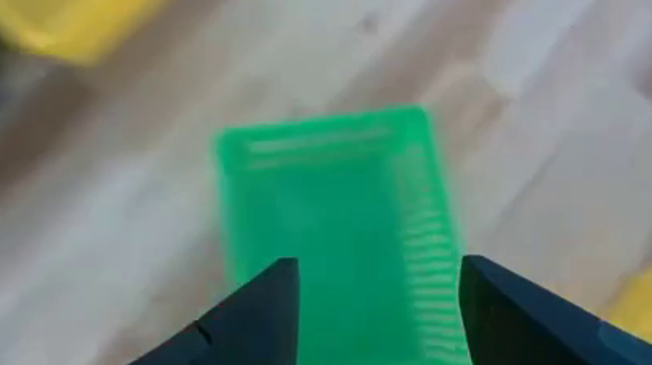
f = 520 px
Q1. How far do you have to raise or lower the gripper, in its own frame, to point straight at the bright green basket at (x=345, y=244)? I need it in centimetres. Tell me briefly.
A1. Shift 8.0 cm down.

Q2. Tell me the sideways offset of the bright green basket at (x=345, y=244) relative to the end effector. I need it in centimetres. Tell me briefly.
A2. Something like 0.3 cm to the left.

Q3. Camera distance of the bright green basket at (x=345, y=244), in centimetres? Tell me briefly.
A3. 31.0 cm from the camera.

